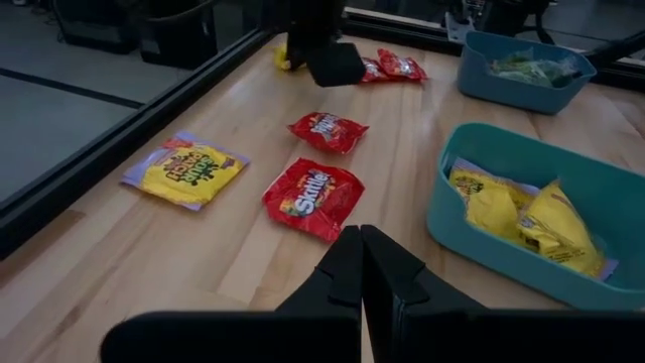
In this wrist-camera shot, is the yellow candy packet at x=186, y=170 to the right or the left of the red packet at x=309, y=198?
left
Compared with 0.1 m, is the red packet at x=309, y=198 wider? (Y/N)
N
